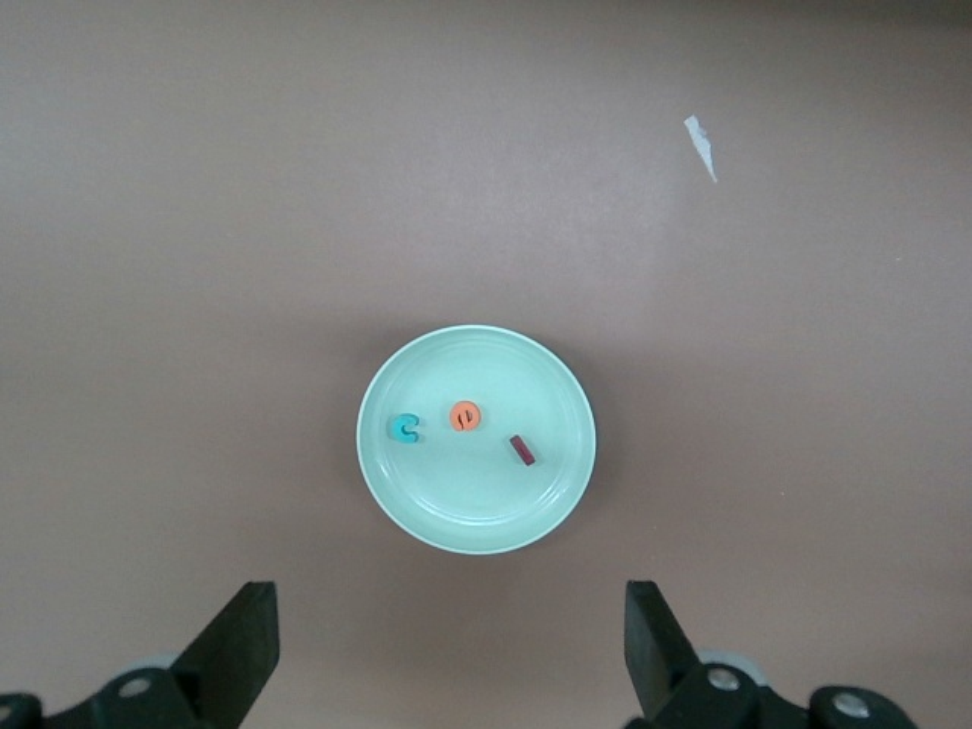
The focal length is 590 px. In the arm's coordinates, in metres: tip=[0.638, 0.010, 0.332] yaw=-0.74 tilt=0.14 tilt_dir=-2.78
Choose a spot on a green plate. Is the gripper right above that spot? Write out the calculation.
Green plate: at (460, 489)
Spot straight below the gripper: (504, 359)
Offset right in the picture ≈ -0.039 m
Offset up in the picture ≈ -0.116 m
Picture right, in the arm's axes = (cos(yaw), sin(yaw)) = (cos(-0.74), sin(-0.74)) = (0.738, -0.674)
Picture up, in the arm's axes = (-sin(yaw), cos(yaw)) = (0.674, 0.738)
Move = offset right × picture right + offset up × picture up = -0.039 × (0.738, -0.674) + (-0.116) × (0.674, 0.738) = (-0.107, -0.059) m
Target = tip + move = (0.638, 0.010) + (-0.107, -0.059) = (0.531, -0.049) m
Distance to move = √((-0.107)² + (-0.059)²) = 0.122 m
Lined up (within 0.02 m)? 0.122 ≥ 0.02, so no
